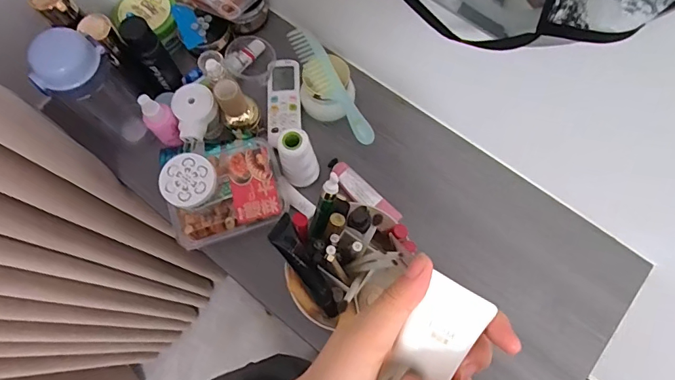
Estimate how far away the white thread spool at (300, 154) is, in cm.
56.8
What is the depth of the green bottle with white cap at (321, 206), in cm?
48.1
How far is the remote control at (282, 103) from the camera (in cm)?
64.1
